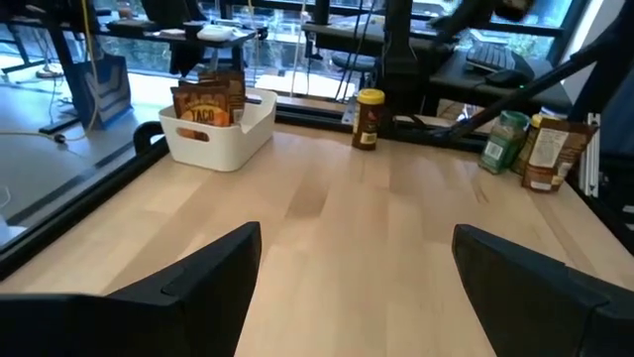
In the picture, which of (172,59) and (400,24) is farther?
(172,59)

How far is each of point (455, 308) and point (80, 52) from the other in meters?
3.05

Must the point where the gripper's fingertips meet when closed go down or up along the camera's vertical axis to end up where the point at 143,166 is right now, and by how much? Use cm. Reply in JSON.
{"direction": "up", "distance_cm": 4.4}

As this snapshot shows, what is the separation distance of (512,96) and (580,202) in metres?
0.22

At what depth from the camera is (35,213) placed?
1.66m

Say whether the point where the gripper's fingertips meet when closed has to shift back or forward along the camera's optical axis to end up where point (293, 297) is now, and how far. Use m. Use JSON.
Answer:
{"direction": "forward", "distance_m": 0.219}

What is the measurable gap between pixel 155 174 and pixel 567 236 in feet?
2.02

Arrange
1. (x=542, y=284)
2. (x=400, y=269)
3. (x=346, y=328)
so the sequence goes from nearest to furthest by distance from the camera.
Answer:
(x=542, y=284), (x=346, y=328), (x=400, y=269)

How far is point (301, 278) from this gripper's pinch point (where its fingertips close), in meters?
0.26

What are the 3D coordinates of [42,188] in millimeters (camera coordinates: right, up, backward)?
(-1620, -42, -1850)

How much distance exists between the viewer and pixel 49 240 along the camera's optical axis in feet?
1.19

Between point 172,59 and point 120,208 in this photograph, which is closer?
point 120,208

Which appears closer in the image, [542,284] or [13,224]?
[542,284]

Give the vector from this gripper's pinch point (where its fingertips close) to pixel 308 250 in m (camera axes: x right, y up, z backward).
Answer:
(-0.024, -0.064, -0.279)

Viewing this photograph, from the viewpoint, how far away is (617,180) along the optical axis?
626mm

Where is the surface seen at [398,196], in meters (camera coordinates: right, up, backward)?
(0.122, -0.023, -0.498)

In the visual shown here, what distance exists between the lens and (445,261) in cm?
39.0

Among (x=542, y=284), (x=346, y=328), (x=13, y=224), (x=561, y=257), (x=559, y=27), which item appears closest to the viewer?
(x=542, y=284)

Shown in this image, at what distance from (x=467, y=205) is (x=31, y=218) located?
2062mm

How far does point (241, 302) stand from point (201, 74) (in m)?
0.52

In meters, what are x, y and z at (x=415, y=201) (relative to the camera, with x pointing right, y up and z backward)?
(0.147, -0.031, -0.492)

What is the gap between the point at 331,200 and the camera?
0.48 metres

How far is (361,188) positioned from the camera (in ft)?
1.67

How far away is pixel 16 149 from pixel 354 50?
2.53 m

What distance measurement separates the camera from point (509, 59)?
103.3 cm

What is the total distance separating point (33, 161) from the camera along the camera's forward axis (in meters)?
2.10

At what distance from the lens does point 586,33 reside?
2.91 m
